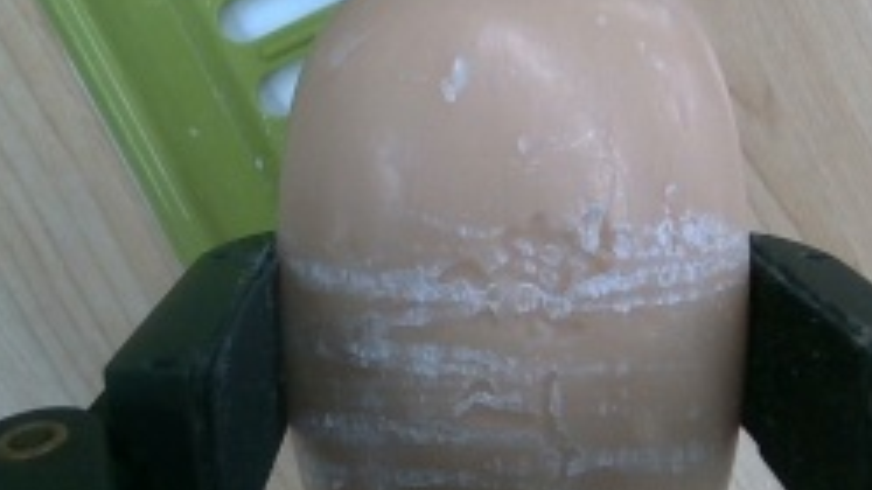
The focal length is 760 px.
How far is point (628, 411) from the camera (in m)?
0.075
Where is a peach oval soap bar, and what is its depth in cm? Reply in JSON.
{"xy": [513, 211], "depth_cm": 7.1}
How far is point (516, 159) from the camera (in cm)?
7.0
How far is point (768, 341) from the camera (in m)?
0.084
